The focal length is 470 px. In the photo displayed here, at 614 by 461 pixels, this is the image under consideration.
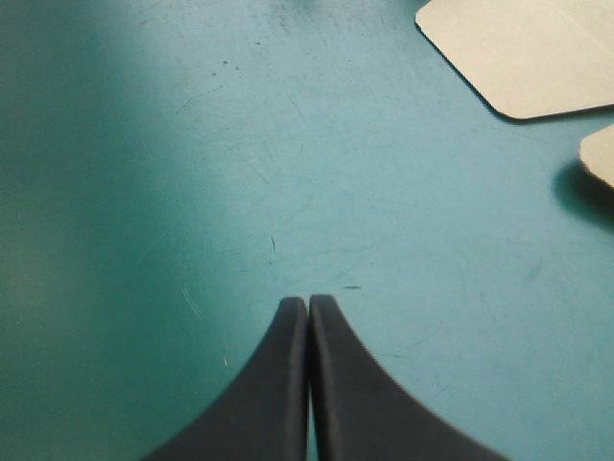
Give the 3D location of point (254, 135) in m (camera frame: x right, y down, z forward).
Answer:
(-0.032, -0.046, 0.309)

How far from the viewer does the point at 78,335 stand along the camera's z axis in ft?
0.811

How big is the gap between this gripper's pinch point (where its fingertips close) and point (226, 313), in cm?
14.1

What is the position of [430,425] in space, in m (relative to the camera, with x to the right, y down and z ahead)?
(0.017, 0.030, 0.065)

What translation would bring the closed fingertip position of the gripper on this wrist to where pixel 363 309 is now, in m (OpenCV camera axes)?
(0.030, 0.023, 0.133)

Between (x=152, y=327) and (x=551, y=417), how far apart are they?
0.201m

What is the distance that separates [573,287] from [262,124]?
0.206 meters

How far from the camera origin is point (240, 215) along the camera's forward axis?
0.281 m

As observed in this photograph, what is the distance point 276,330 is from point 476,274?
0.194m

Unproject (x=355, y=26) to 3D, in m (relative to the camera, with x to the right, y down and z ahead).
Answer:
(0.039, -0.135, 0.358)

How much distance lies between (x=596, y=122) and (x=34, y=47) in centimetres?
39.2

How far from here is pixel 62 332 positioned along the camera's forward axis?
24.8 cm

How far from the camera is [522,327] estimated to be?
0.248 metres

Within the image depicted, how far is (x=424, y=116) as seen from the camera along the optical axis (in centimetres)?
31.6

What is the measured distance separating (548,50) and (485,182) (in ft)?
0.421

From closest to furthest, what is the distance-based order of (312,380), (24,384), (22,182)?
(312,380) → (24,384) → (22,182)

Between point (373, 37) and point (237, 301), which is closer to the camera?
point (237, 301)

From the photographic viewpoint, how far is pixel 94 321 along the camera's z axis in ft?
0.823

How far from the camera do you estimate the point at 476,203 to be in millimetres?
284

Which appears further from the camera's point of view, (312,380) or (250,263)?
(250,263)

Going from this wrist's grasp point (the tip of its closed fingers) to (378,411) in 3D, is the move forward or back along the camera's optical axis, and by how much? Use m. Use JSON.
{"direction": "back", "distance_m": 0.051}

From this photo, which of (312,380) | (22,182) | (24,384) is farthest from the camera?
(22,182)

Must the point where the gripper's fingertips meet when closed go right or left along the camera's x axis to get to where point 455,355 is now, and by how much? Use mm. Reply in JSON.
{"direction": "right", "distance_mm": 75}

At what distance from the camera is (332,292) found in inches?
10.14

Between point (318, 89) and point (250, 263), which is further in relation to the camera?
point (318, 89)

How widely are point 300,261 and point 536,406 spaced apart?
136 millimetres

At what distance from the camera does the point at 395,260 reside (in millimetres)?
266
